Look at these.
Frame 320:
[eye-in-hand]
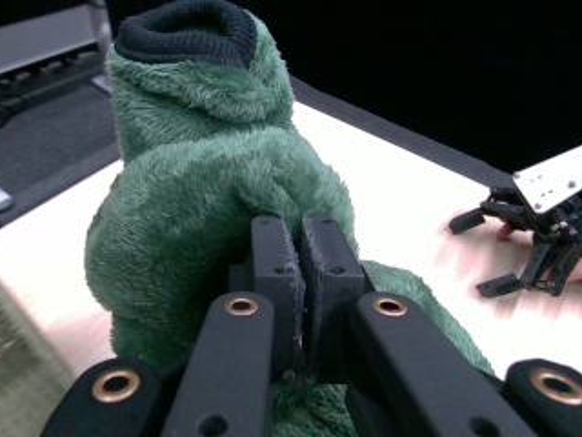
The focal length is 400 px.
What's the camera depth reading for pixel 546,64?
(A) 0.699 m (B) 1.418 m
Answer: A
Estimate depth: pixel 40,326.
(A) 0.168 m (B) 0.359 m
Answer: B
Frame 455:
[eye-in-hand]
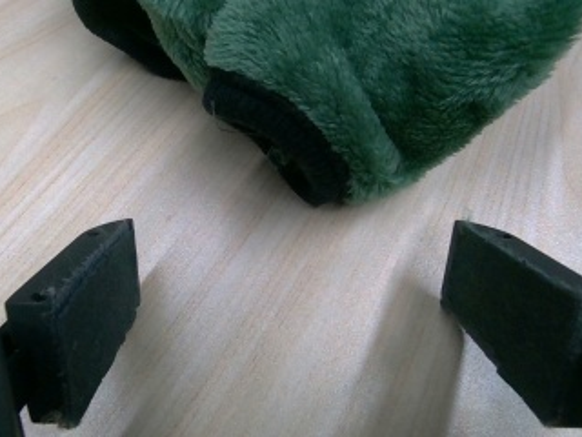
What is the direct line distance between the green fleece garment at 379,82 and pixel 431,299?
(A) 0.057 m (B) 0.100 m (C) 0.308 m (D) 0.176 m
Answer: A
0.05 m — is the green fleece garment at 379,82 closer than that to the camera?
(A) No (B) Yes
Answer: A
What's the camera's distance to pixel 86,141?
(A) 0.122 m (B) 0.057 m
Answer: A
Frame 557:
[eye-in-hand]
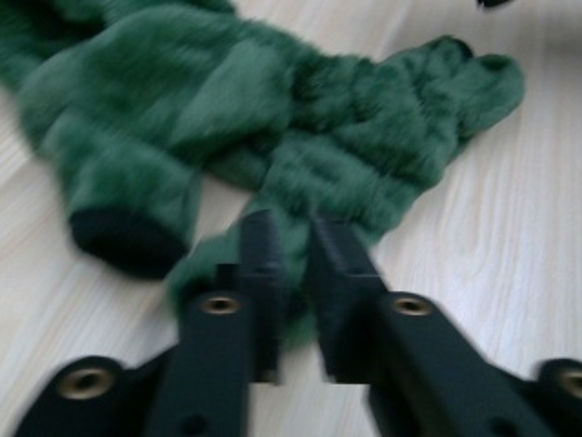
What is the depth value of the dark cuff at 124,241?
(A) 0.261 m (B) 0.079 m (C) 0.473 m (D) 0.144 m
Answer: D
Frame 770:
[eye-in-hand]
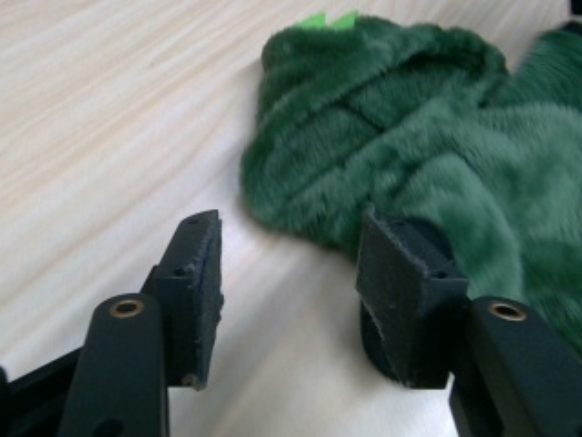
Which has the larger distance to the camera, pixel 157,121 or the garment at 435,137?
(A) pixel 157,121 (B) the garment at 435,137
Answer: A
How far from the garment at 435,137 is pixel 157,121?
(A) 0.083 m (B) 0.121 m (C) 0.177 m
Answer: B
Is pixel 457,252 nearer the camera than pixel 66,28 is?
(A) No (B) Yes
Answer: B
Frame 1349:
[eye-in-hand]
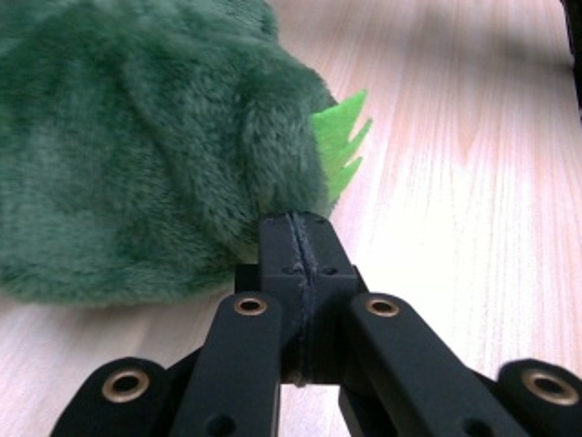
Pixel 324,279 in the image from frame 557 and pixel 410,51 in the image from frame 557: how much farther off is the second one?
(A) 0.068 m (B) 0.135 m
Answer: B
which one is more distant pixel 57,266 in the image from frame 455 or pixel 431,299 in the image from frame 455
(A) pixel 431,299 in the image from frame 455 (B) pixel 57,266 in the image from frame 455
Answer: A
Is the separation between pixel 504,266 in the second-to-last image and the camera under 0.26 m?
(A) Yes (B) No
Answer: A
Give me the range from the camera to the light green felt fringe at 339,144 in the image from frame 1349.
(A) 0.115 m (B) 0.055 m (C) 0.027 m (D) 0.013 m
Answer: A
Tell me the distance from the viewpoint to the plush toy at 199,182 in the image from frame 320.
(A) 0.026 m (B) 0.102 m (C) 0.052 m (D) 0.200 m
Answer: B
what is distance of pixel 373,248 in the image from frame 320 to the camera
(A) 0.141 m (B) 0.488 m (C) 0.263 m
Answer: B
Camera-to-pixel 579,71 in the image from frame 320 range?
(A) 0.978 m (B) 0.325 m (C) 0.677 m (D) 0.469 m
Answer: C
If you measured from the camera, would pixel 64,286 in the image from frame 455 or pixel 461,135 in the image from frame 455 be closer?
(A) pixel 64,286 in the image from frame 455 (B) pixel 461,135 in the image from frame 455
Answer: A
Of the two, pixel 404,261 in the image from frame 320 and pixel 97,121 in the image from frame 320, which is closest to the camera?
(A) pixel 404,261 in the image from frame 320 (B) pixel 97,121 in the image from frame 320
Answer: A
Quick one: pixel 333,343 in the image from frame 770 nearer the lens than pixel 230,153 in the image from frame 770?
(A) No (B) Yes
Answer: B
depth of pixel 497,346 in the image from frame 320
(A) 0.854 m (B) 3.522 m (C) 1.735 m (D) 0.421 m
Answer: D
